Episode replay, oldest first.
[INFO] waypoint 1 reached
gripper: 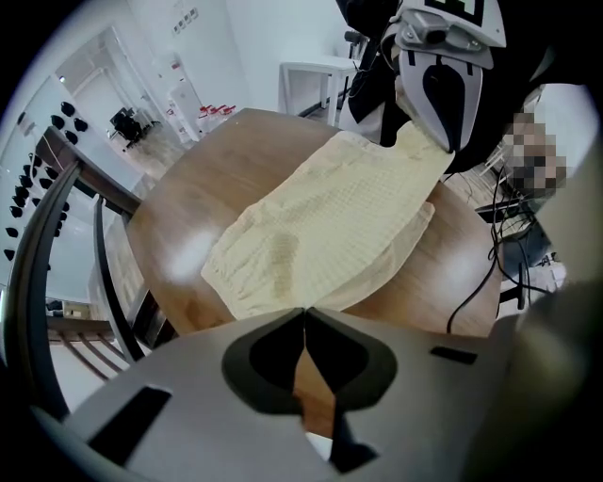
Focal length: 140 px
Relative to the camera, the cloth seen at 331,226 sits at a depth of 21.5 centimetres.
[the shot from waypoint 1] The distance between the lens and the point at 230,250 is 22.8 centimetres.
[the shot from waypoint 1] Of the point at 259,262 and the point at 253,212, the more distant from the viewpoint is the point at 253,212.
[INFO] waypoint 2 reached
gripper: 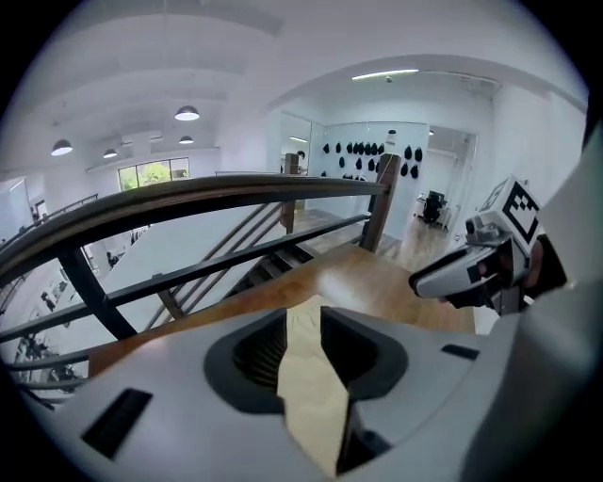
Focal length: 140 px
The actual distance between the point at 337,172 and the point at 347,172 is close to 31.9 centimetres.
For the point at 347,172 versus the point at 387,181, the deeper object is the point at 347,172.
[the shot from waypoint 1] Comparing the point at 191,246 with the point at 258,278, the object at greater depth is the point at 191,246.
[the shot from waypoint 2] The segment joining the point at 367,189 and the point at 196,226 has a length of 183.9 centimetres.
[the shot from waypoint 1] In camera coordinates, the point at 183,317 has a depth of 19.9 centimetres.
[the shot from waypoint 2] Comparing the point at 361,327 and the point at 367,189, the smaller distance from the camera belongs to the point at 361,327.
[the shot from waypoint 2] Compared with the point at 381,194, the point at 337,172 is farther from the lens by 240.6 centimetres.
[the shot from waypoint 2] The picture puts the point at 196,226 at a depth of 151.2 centimetres.
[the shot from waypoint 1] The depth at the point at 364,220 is 21.3 centimetres.
